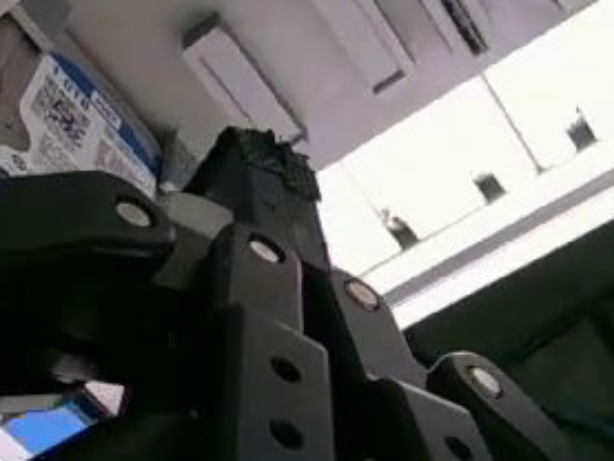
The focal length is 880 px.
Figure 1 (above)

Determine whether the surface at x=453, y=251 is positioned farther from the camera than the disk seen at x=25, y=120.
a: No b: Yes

b

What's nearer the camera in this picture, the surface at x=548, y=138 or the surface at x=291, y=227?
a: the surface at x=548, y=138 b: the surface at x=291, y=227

b

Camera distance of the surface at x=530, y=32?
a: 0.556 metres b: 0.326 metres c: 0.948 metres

b

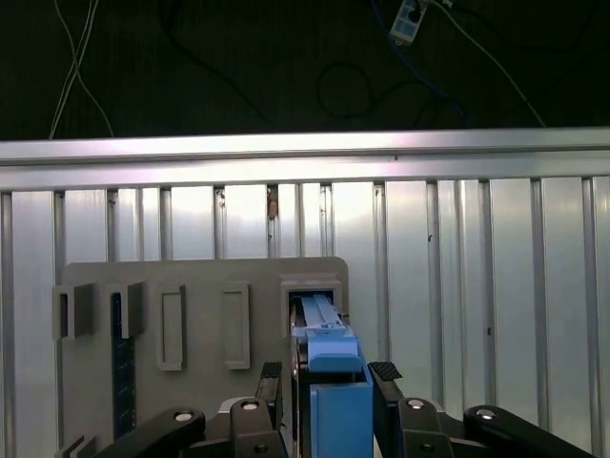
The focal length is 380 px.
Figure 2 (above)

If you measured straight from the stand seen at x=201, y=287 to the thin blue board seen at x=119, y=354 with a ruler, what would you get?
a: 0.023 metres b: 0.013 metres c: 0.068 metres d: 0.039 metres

c

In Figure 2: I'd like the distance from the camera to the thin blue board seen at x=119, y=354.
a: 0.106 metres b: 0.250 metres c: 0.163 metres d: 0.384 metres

b

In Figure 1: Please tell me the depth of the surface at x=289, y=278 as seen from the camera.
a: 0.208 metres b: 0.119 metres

b

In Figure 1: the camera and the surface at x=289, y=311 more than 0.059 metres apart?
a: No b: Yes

b

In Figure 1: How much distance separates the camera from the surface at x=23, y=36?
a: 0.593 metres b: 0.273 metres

b

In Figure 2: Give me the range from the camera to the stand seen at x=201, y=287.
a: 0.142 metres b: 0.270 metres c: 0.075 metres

b

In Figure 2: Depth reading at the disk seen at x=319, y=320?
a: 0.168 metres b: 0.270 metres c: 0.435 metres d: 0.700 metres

a

